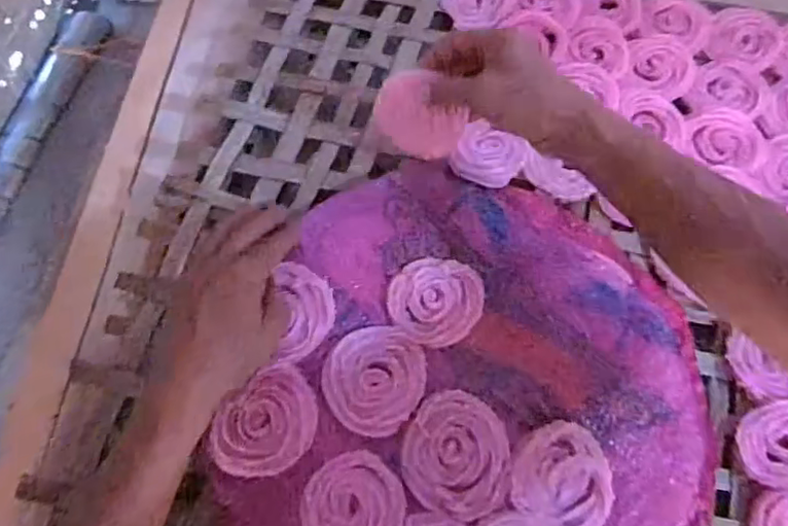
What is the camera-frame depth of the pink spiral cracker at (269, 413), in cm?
44.3
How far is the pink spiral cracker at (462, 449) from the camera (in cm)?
44.5
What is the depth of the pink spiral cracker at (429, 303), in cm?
49.4
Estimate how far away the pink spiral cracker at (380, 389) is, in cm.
46.0
